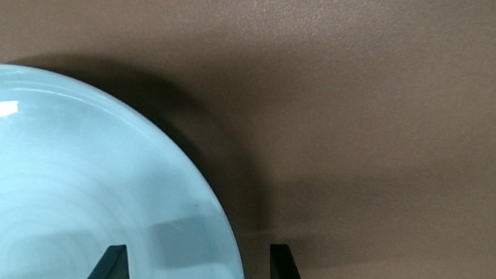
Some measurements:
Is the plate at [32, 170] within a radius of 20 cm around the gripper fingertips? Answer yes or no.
Yes
